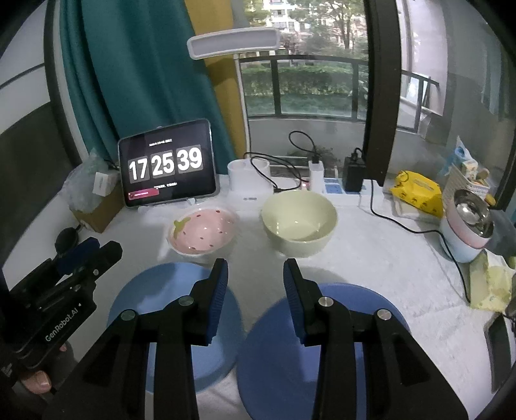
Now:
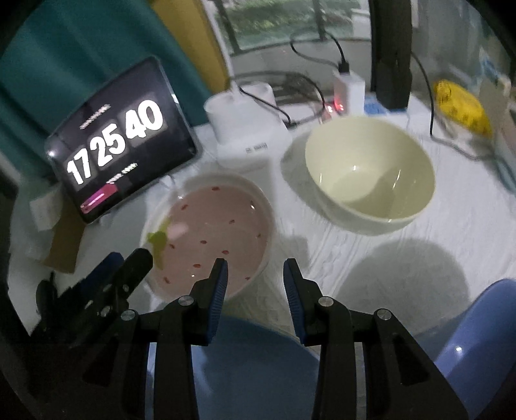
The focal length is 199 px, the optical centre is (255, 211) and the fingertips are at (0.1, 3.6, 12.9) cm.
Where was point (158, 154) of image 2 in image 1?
[192, 183]
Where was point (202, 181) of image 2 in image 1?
[212, 205]
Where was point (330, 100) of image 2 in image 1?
[306, 179]
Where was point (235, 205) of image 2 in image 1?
[225, 224]
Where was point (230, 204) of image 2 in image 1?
[222, 222]
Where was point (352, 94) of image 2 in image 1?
[314, 177]
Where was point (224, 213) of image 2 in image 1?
[218, 226]
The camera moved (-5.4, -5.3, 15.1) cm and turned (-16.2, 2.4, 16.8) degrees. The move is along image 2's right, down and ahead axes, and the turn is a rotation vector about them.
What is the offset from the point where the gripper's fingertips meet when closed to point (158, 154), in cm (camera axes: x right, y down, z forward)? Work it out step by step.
Match in image 1: (192, 183)
Lens distortion: too large to triangulate
Estimated depth ≈ 24.7 cm
Right of the camera ≈ -13.5 cm
Down from the camera ≈ -7.9 cm
From the fingertips = (right, down, depth) − fingertips = (-13.5, -7.9, 24.7) − (0.1, 3.6, 12.9) = (-13.6, -11.5, 11.8) cm
Is that point where the fingertips would close? no
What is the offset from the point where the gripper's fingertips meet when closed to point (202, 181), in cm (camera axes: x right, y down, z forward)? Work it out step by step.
Match in image 1: (212, 205)
Lens distortion: too large to triangulate
Estimated depth ≈ 18.3 cm
Right of the camera = (x − centre x) × depth ÷ focal length = (202 − 255) × 18.3 ÷ 199 = -4.9 cm
Down from the camera = (y − centre y) × depth ÷ focal length = (181 − 211) × 18.3 ÷ 199 = -2.8 cm
From the fingertips = (right, down, depth) − fingertips = (-4.9, -2.8, 18.3) − (0.1, 3.6, 12.9) = (-5.0, -6.4, 5.4) cm
Is that point where the fingertips would close? no
